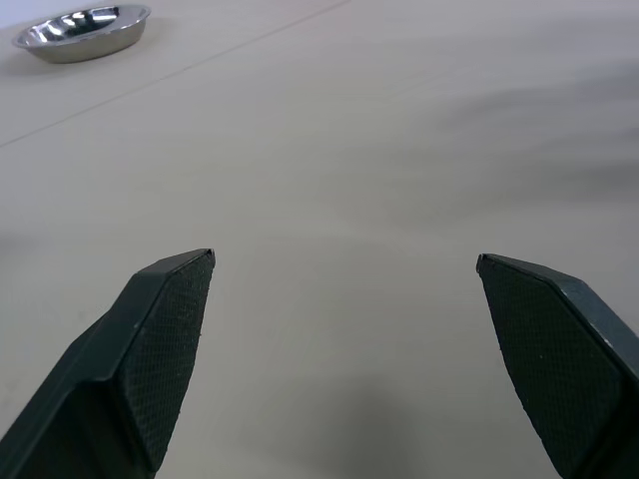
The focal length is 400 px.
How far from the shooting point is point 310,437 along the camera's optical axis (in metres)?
0.111

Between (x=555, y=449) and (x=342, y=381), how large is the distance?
0.213 ft

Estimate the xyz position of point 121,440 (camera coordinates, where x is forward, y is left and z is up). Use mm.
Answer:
(61, 31, -31)

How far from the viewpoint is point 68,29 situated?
1.473 ft

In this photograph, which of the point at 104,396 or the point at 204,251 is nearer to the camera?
the point at 104,396

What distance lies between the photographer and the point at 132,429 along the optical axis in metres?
0.060

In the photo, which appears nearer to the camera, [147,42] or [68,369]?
[68,369]

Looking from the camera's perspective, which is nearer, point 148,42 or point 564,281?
point 564,281

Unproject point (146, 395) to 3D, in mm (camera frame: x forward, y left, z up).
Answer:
(63, 28, -25)

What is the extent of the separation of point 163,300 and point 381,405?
75mm

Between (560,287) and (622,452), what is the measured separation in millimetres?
27

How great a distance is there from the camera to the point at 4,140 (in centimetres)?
31.6

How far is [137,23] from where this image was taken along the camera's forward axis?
1.347 ft

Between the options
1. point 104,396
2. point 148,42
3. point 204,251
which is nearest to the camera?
point 104,396

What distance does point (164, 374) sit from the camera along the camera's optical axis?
6.9 cm

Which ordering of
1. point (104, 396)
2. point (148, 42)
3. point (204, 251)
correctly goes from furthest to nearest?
point (148, 42), point (204, 251), point (104, 396)

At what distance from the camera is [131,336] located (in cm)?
6.1

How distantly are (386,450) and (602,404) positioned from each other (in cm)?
6.0

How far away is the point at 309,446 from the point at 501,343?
0.059 metres

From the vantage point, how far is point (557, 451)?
69mm

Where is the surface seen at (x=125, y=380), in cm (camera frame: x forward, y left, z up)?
(5.8, 2.9, -2.1)

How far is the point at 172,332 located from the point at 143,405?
1.4cm

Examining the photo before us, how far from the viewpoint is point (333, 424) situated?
0.114 m
